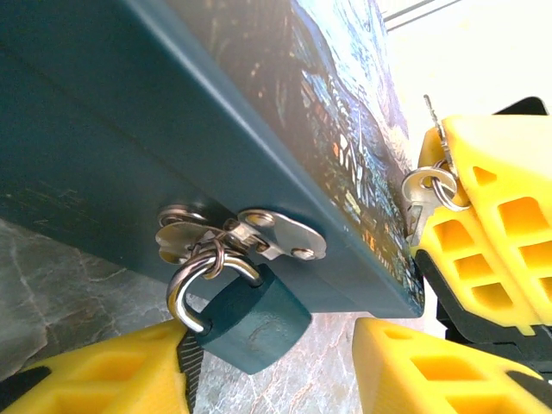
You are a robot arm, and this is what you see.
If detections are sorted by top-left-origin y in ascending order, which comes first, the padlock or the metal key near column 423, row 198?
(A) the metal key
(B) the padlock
A

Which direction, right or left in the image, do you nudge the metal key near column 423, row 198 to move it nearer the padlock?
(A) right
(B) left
B

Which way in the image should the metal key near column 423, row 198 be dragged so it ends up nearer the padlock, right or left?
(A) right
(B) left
B

